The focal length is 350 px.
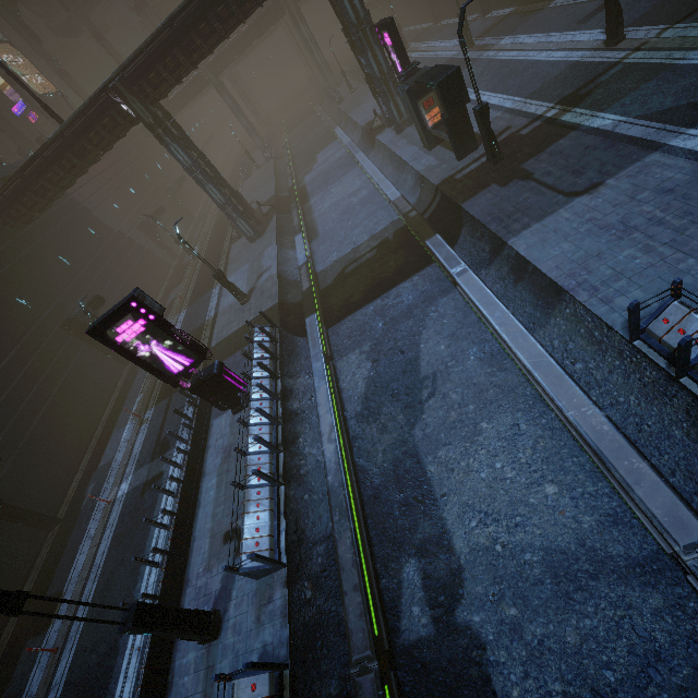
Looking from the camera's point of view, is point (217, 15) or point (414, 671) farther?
point (217, 15)

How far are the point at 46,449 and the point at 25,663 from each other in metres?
10.2

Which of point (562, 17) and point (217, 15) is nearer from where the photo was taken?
point (217, 15)

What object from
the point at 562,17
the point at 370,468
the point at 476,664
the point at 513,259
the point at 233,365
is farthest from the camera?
the point at 562,17

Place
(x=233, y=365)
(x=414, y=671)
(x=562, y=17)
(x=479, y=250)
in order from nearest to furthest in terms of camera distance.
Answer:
(x=414, y=671)
(x=479, y=250)
(x=233, y=365)
(x=562, y=17)

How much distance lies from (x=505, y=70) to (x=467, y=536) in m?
26.1

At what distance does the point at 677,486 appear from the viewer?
6.88 metres

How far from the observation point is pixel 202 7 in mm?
18656

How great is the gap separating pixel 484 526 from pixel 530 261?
7936 millimetres

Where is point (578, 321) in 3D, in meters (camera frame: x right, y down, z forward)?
(6.22, -0.75, 9.45)

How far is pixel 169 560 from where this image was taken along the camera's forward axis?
427 inches

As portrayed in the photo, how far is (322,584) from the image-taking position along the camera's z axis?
9.24m

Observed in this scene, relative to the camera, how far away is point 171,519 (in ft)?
39.0

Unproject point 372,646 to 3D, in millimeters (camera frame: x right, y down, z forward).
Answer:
(501, 6350, 7457)

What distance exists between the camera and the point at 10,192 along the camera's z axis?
2247 cm

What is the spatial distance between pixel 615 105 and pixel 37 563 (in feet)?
104

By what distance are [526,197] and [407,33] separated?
50.4 metres

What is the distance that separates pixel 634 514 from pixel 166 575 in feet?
40.3

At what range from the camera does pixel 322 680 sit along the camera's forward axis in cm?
781

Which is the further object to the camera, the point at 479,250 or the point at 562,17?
the point at 562,17

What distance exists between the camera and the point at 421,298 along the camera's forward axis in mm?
14539

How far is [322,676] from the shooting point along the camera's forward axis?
25.8 ft

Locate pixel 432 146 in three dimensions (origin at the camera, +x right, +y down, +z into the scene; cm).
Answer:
(480, -1164, 2008)
